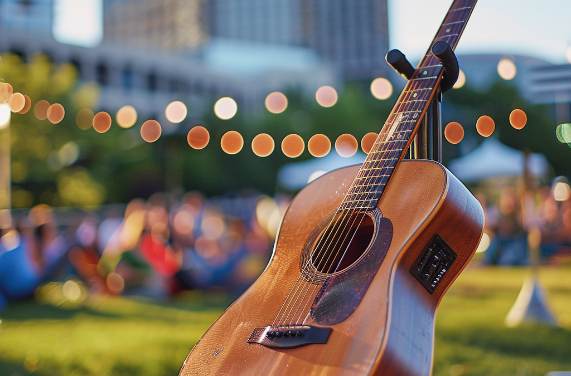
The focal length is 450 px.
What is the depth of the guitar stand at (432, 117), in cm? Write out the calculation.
Edge pixels: (399, 50), (423, 158)
Real size ≈ 34.8 cm
Apparent size = √((423 - 399)² + (158 - 50)²) = 111 px
Depth = focal length · real size / apparent size = 450 · 34.8 / 111 = 141.1 cm
